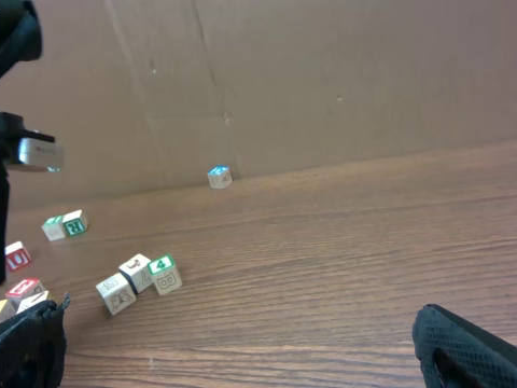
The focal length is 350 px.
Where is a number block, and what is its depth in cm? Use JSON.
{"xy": [166, 276], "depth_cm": 39.9}
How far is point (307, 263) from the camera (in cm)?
39.3
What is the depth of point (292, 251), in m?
0.418
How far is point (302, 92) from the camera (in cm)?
56.5
